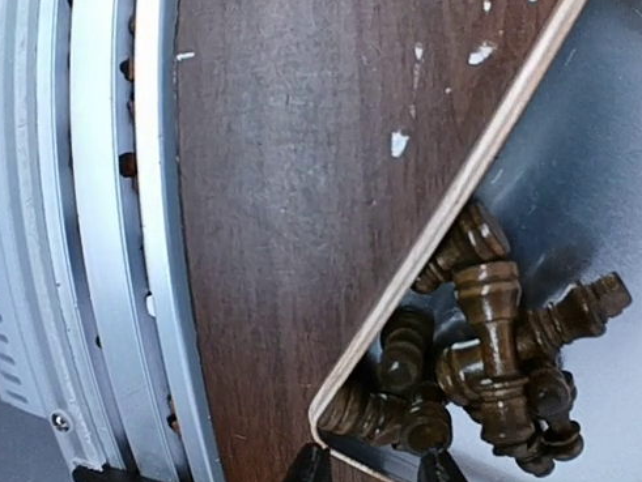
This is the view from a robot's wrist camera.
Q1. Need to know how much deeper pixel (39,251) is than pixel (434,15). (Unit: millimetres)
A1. 47 mm

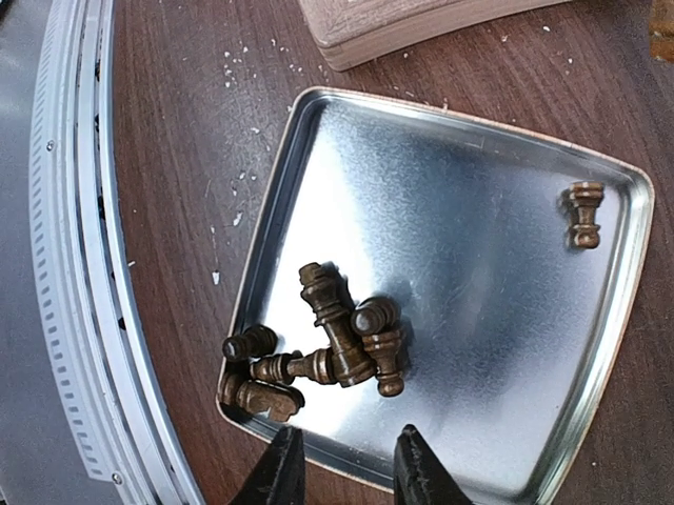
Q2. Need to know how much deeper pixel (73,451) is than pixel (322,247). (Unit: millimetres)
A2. 51 mm

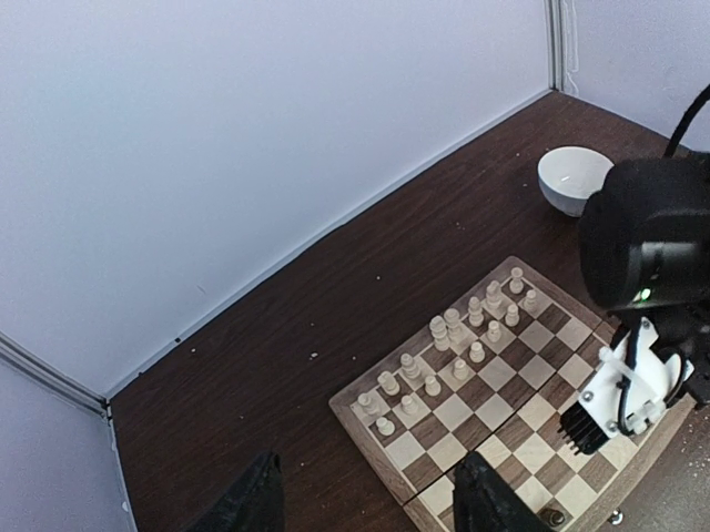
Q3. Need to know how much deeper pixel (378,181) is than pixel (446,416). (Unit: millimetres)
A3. 288 mm

